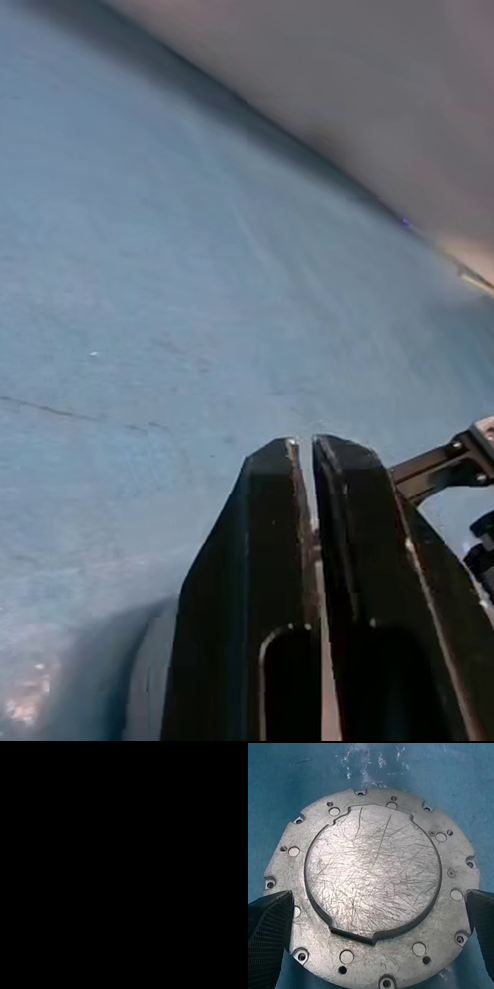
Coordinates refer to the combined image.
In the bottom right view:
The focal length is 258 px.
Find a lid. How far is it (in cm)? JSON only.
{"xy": [370, 881], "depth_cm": 10.0}
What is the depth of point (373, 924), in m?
0.093
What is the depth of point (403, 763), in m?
0.190
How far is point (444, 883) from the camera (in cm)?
10.3
